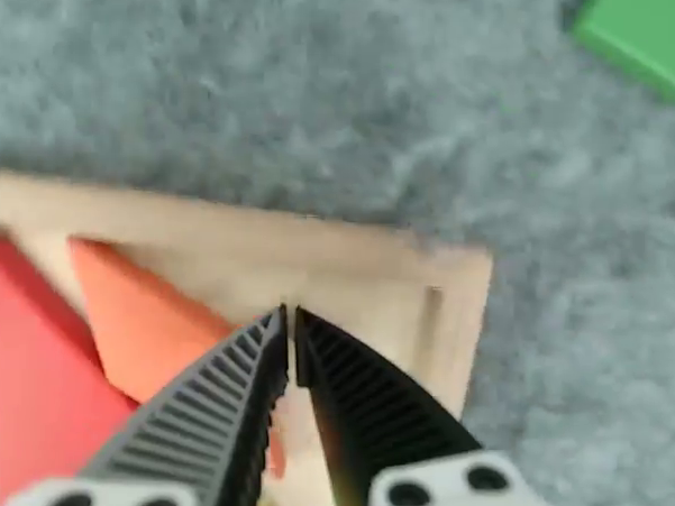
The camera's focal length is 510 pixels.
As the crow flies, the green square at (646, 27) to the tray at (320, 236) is 7 centimetres.
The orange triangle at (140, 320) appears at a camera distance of 11 centimetres.
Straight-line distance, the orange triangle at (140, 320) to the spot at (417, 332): 6 centimetres.
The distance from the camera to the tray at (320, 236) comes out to 10 centimetres.
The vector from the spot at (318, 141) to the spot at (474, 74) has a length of 3 centimetres.
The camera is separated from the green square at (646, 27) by 9 centimetres.
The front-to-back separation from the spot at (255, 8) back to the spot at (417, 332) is 2 centimetres.
